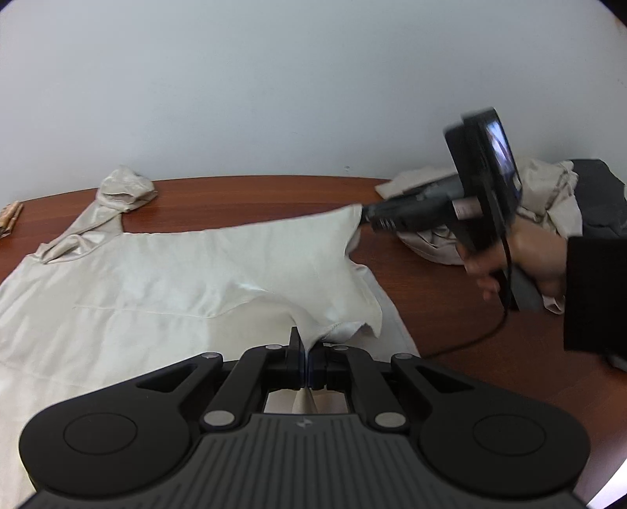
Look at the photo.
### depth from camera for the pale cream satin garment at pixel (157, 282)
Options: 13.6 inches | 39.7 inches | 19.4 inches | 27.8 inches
13.6 inches

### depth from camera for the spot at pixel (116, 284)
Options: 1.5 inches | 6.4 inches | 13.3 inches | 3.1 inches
13.3 inches

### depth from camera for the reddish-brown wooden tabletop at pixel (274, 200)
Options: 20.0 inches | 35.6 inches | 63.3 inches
20.0 inches

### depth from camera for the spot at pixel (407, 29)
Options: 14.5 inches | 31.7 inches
14.5 inches

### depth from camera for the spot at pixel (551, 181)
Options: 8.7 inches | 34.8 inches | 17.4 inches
17.4 inches

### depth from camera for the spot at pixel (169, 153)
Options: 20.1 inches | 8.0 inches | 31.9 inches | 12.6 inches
20.1 inches

